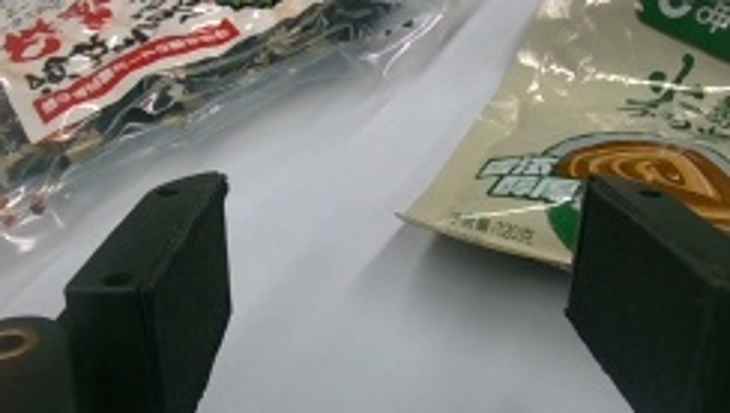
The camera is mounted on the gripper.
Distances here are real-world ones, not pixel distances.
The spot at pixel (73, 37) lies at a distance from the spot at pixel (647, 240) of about 23.4 centimetres.
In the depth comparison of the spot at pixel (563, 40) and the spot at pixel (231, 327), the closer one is the spot at pixel (231, 327).
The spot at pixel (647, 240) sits 9.0 centimetres from the camera.
